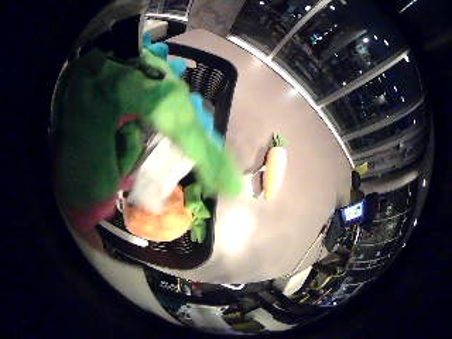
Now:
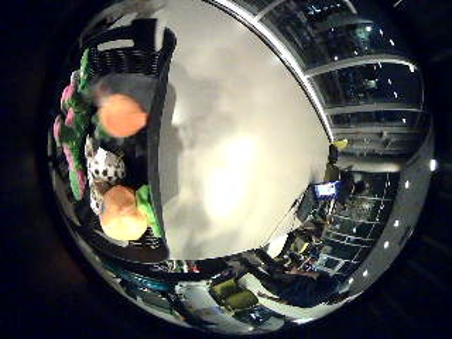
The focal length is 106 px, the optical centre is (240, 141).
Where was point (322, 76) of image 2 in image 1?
[334, 104]
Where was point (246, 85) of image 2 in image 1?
[274, 114]
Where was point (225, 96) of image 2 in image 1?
[259, 122]
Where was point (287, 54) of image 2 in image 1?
[300, 88]
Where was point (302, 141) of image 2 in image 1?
[326, 165]
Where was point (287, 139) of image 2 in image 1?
[312, 162]
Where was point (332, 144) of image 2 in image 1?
[354, 170]
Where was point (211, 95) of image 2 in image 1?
[249, 120]
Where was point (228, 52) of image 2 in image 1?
[258, 88]
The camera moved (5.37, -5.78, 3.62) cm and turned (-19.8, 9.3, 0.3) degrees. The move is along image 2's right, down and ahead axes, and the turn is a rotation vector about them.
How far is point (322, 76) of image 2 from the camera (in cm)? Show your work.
Match in image 1: (334, 104)
Lens distortion: too large to triangulate
Estimated depth ≈ 222.8 cm
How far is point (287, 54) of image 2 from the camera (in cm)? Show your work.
Match in image 1: (300, 88)
Lens distortion: too large to triangulate
Estimated depth ≈ 117.8 cm
